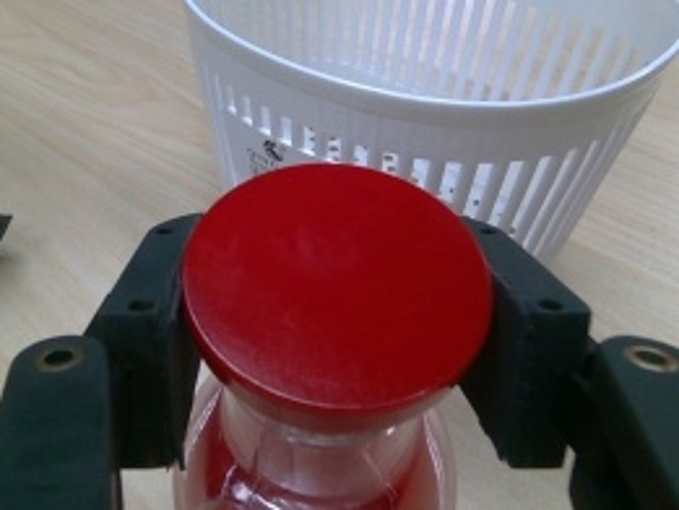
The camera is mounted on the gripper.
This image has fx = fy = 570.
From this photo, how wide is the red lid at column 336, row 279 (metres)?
Just about 0.039 metres.
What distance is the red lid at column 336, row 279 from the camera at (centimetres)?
The red lid at column 336, row 279 sits about 7.3 centimetres away.
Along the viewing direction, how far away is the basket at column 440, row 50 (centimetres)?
The basket at column 440, row 50 sits about 23.8 centimetres away.
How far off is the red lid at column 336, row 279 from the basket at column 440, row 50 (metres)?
Around 0.193 metres.
